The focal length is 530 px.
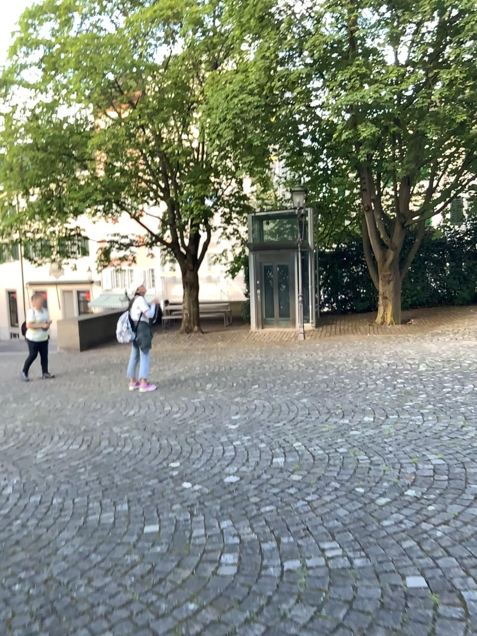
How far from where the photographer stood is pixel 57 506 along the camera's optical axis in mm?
3486

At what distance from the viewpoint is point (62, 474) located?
413cm

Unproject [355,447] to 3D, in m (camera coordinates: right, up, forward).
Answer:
(0.88, -1.02, 3.99)

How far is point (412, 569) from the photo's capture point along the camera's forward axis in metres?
2.33

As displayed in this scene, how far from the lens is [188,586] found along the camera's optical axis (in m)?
2.37

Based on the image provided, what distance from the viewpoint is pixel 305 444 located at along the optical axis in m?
4.20

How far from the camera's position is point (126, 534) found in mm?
2959

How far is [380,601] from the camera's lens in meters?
2.12

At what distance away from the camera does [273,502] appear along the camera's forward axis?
3.17 metres

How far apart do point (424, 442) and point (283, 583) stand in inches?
79.5

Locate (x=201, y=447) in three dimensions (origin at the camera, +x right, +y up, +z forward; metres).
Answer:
(-0.30, -1.14, 4.44)

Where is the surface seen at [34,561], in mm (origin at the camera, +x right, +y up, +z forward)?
(-1051, -1298, 2758)

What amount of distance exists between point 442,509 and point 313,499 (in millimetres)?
715

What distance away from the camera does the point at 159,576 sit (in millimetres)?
2484
